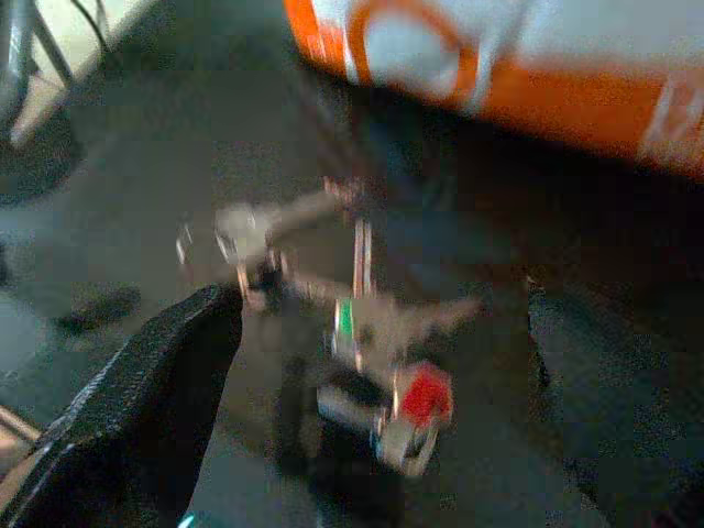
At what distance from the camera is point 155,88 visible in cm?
20.9

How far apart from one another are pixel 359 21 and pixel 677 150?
115 millimetres

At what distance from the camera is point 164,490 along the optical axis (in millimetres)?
67

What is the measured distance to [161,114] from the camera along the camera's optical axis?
0.204 m

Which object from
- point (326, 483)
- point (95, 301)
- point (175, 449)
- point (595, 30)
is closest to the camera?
point (175, 449)

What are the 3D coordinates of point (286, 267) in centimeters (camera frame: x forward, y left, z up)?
(17.5, 2.5, -0.3)

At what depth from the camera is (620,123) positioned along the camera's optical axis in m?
0.142

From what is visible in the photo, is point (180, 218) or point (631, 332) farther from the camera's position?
point (180, 218)

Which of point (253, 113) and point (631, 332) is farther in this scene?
point (253, 113)

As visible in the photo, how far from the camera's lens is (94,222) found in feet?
0.621

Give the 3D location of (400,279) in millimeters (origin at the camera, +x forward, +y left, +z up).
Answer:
(172, -19, -8)

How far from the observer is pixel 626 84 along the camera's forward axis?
0.129 m

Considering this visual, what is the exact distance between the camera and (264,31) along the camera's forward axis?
216mm

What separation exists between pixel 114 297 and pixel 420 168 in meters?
0.136

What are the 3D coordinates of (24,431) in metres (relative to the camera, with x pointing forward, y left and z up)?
(0.169, 0.124, -0.065)

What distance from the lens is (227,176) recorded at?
192 mm

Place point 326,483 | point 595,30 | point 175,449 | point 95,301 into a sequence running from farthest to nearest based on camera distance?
point 95,301
point 326,483
point 595,30
point 175,449

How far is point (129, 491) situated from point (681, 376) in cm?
8.0

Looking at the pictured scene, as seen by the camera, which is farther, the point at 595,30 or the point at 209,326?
the point at 595,30

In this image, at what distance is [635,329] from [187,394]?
7.6 centimetres

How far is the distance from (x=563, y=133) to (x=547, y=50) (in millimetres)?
36

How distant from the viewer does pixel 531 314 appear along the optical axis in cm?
9.8

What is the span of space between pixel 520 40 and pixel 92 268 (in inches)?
7.03
